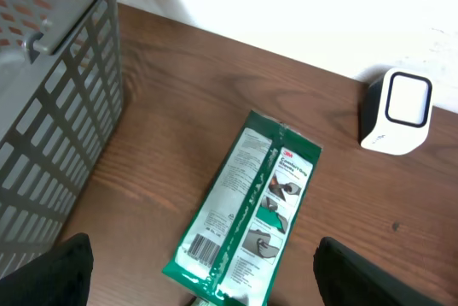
### Assuming the fingertips can cover 400 mm in a straight line, is the grey basket at pixel (25, 161) close enough for them to reach? (Y/N)
Y

### what's the camera-frame offset from the long green packet at pixel (223, 264) to the grey basket at pixel (25, 161) (left/right, up/down, forward/back)?
Left 159 mm; up 138 mm; back 154 mm

### Which horizontal direction in the frame leads the barcode at pixel (202, 252) to the grey basket at pixel (25, 161)?
Left

### hey, quick one: if someone slid the grey basket at pixel (25, 161) over to the barcode at pixel (202, 252), would it be getting closer to the camera or farther from it?
Farther

